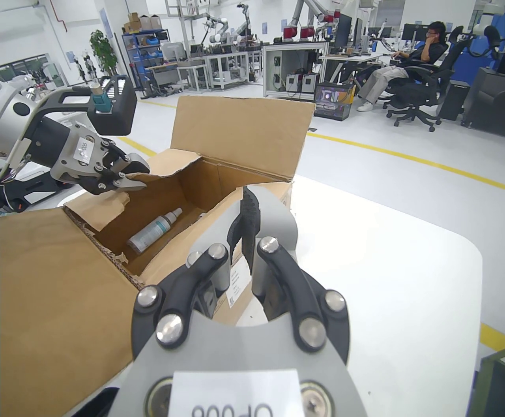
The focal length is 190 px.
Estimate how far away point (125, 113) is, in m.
0.20
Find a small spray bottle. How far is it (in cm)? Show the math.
Location: (154, 229)
Edges: (132, 248), (180, 208)
Size in the image = sqrt((180 - 132)^2 + (248 - 208)^2) = 62 px
Physical size ≈ 12.7 cm
Distance from the camera = focal length * physical size / size in the image = 190 * 12.7 / 62 = 38.9 cm
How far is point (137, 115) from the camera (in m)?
3.59
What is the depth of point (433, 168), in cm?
157.2
